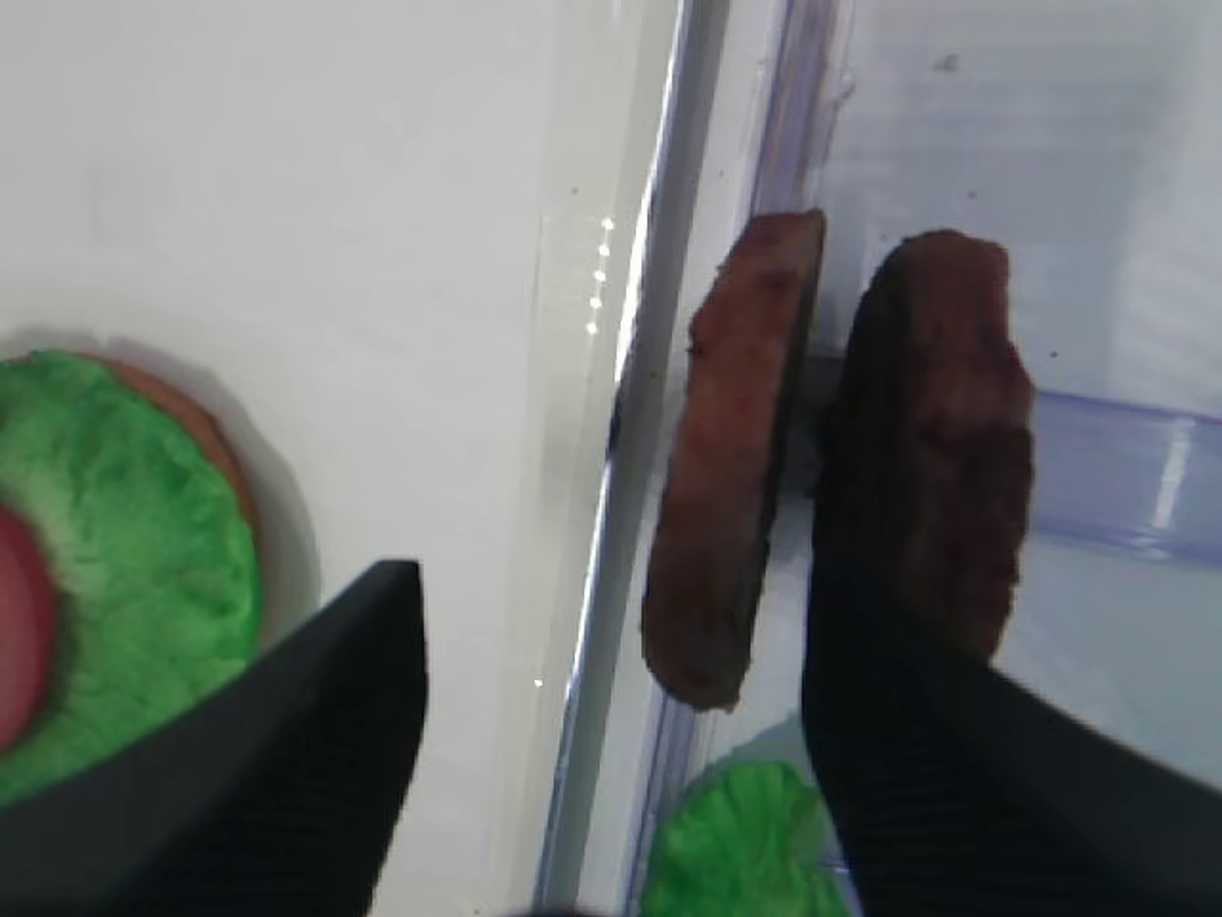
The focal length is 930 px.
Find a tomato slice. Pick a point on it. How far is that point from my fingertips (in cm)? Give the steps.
Where the fingertips would meet: at (613, 619), depth ≈ 12.2 cm
Tomato slice: at (27, 597), depth ≈ 21.2 cm
Ahead = object depth - fingertip depth = 21.2 - 12.2 = 9.0 cm
Right of the fingertips ≈ -13.2 cm
Down from the fingertips ≈ 1.3 cm
Total distance = √(ahead² + right² + down²) = √(9.0² + (-13.2)² + 1.3²) = 16.0 cm
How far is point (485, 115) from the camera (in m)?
0.209
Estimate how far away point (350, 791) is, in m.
0.086
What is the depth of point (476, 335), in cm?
22.0
